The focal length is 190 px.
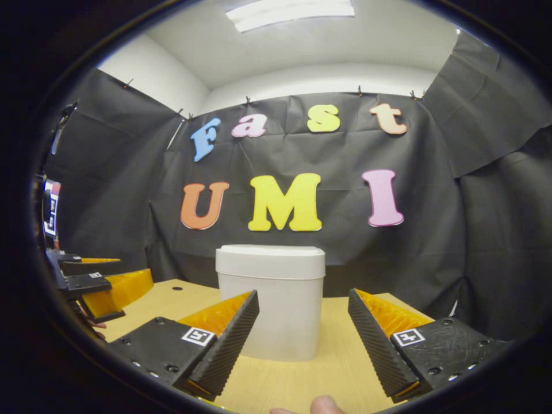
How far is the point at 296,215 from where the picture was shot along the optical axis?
0.848 meters

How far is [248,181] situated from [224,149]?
1.155ft

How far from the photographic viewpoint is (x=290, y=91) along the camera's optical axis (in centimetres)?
121.7

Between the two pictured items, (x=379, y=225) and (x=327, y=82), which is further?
(x=327, y=82)

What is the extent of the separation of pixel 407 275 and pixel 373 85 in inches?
59.88

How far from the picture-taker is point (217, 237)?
0.927 m

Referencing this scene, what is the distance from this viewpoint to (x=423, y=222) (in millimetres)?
638

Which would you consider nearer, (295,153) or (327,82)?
(295,153)

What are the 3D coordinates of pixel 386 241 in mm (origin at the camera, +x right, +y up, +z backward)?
(480, -169, -685)

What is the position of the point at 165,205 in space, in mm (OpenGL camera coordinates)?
(-749, 21, -1077)

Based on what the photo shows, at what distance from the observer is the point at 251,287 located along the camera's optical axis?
281 millimetres

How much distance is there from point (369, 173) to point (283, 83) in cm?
153.9

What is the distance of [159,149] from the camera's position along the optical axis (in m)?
1.170

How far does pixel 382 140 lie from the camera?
31.30 inches

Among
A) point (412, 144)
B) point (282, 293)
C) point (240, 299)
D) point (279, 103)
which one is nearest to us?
point (240, 299)

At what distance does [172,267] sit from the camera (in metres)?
0.957

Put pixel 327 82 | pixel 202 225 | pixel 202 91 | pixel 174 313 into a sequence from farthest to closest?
pixel 202 91, pixel 327 82, pixel 202 225, pixel 174 313

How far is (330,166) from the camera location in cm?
87.0

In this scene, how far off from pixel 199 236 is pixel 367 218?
0.866 metres

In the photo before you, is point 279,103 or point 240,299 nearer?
point 240,299

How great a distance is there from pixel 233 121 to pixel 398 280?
4.935 ft

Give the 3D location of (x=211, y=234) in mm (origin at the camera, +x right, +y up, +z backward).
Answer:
(-353, -160, -940)

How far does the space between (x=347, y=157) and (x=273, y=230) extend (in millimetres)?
557
